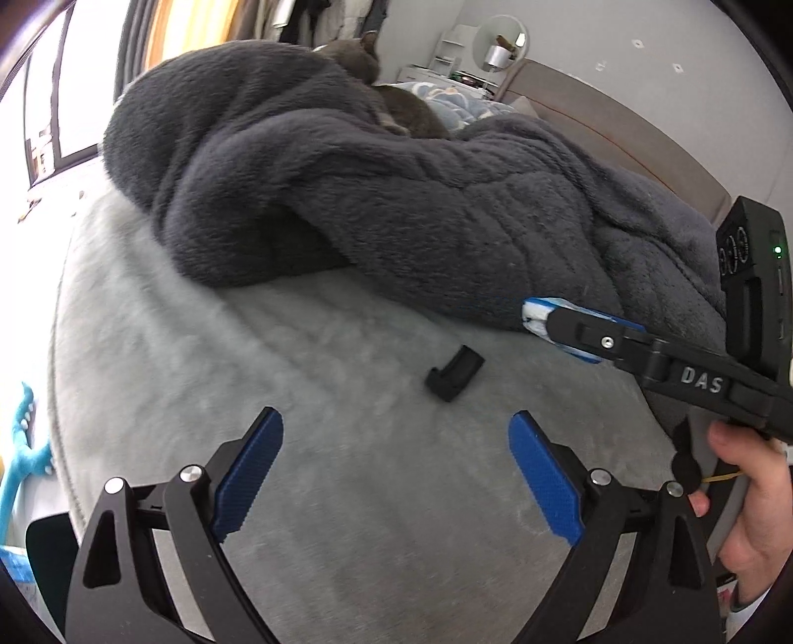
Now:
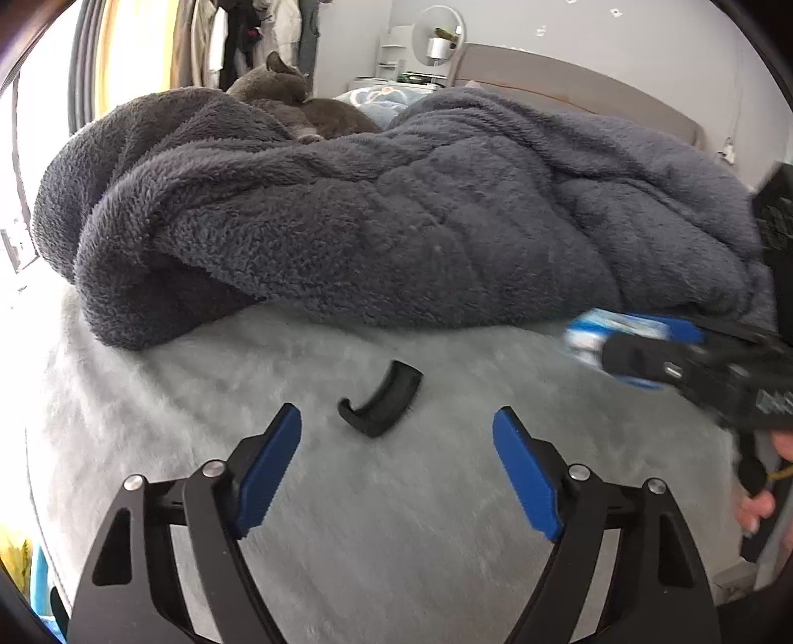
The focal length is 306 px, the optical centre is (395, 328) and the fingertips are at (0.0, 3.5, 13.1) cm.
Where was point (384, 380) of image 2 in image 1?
[452, 360]
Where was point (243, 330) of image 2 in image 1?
[322, 290]
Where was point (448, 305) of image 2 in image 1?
[505, 310]
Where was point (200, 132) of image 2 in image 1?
[319, 98]
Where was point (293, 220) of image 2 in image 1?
[418, 213]
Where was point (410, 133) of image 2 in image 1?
[492, 153]
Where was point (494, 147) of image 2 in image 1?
[557, 186]
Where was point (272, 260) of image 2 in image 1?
[397, 242]
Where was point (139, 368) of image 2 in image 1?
[221, 306]
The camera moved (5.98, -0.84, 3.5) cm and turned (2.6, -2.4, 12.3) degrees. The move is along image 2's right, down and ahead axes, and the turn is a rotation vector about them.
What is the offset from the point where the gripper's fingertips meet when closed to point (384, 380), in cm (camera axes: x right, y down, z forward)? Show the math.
Same point in image 1: (452, 360)
Lens distortion: small
With the camera's turn undone = (452, 360) rotated by (-2.6, 2.4, -12.3) degrees = (473, 360)
Disparity in x = 473 − 384 = 89 px
Pixels from centre = 473 − 395 = 78 px
Depth = (focal length × move right − pixels from centre × move ahead) ÷ disparity = (306 × 5.98 − 78 × 3.5) ÷ 89 = (1829.88 − 273) ÷ 89 = 1556.88 ÷ 89 = 17.5 cm
Right of the camera = (x − centre x) × depth ÷ focal length = (384 − 395) × 17.5 ÷ 306 = -0.6 cm
Down from the camera = (y − centre y) × depth ÷ focal length = (380 − 328) × 17.5 ÷ 306 = 3.0 cm
From the fingertips = (right, down, depth) − fingertips = (-0.6, 3.0, 17.5) − (0.0, 3.5, 13.1) = (-0.6, -0.5, 4.4) cm
Between the fingers? no
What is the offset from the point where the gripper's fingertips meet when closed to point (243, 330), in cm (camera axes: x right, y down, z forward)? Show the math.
Same point in image 1: (322, 290)
Lens distortion: too large to triangulate
Depth by eye ≈ 19.5 cm
Right of the camera ≈ -10.6 cm
Down from the camera ≈ 0.1 cm
From the fingertips = (right, down, depth) − fingertips = (-10.6, 0.1, 19.5) − (0.0, 3.5, 13.1) = (-10.6, -3.4, 6.4) cm
Between the fingers? no
